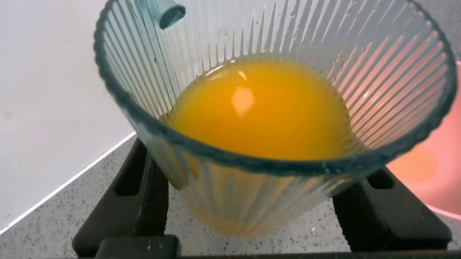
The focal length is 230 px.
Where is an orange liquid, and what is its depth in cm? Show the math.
Location: (263, 107)
Opposite edges: (185, 95), (348, 122)
Apparent size = √((348 − 185)² + (122 − 95)²) = 165 px
Real size ≈ 7.6 cm
Depth = focal length × real size ÷ apparent size = 230 × 7.6 ÷ 165 = 10.6 cm
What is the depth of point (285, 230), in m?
0.224
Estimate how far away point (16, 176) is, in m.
0.253
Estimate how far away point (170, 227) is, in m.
0.246
